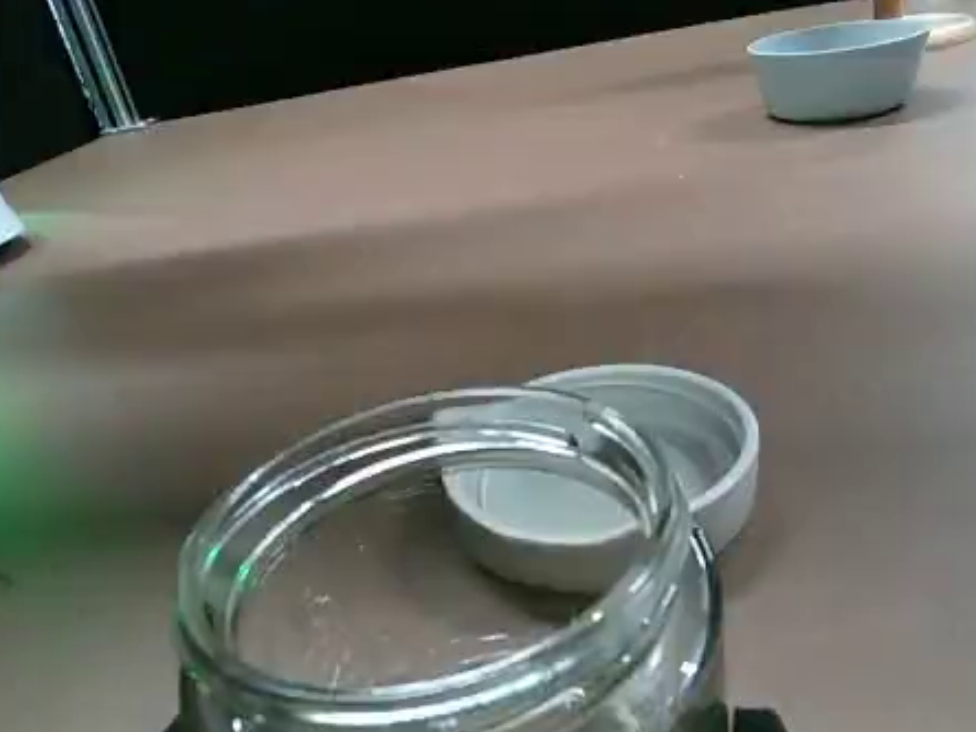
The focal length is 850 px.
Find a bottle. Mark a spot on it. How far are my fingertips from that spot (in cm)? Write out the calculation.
Where the fingertips would meet: pixel (486, 717), depth ≈ 15.6 cm
Bottle: pixel (456, 700), depth ≈ 11.2 cm
Forward = object depth - fingertip depth = 11.2 - 15.6 = -4.4 cm
Right of the fingertips ≈ -0.2 cm
Down from the fingertips ≈ -1.8 cm
Straight-line distance = √(forward² + right² + down²) = √((-4.4)² + (-0.2)² + (-1.8)²) = 4.8 cm
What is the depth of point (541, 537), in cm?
19.5
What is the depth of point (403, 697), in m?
0.112
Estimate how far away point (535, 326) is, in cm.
35.3
